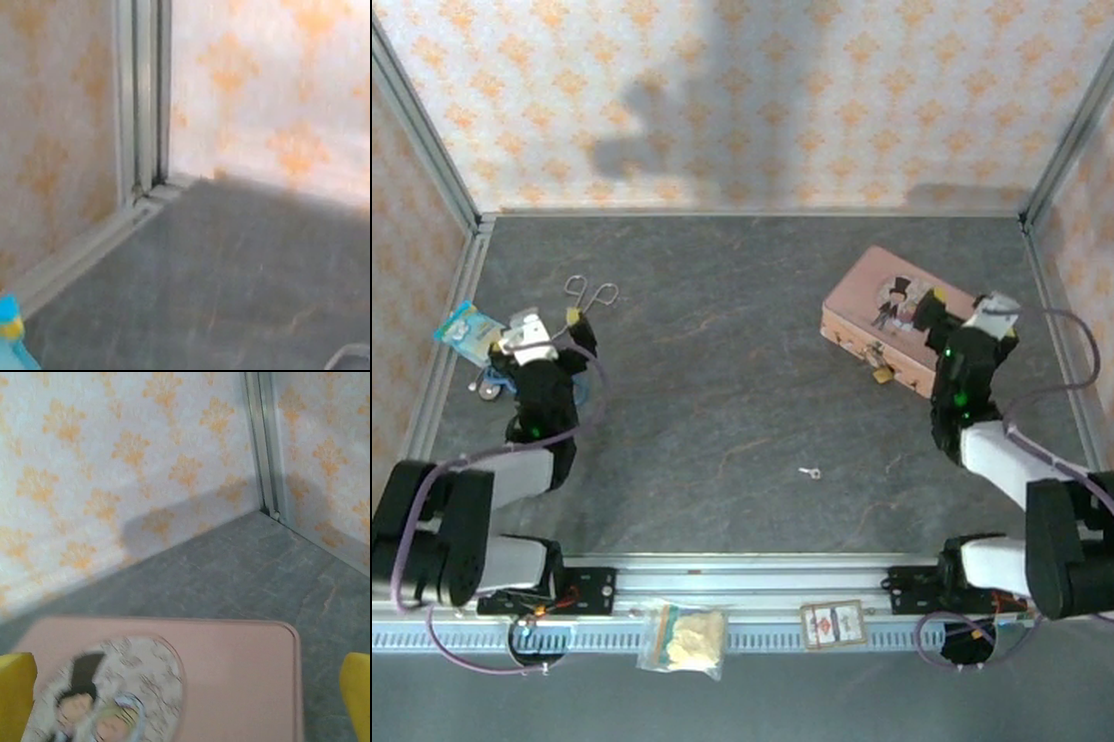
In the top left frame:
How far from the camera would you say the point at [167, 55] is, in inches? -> around 21.7 inches
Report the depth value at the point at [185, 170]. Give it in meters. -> around 0.596 meters
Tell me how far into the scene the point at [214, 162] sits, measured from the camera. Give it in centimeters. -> around 57.6 centimeters
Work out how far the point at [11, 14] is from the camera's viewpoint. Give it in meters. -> around 0.425 meters
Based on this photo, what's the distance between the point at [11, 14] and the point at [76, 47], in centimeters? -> around 7.2 centimeters
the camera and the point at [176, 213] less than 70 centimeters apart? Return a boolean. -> true
